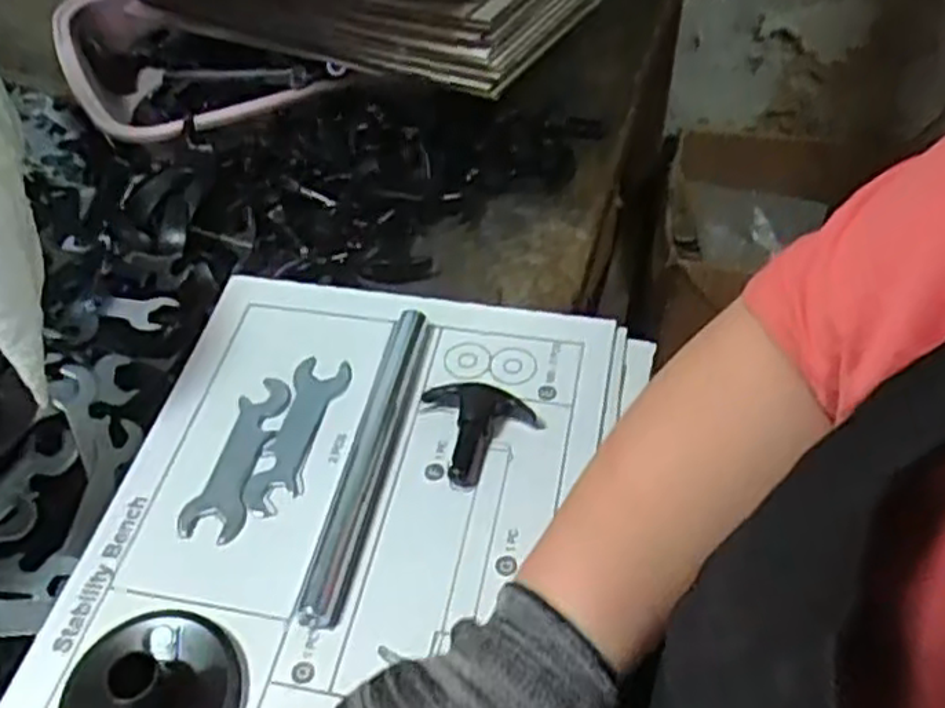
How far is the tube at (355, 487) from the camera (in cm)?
42.6
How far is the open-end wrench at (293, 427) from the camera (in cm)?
43.8
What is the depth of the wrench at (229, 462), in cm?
43.0
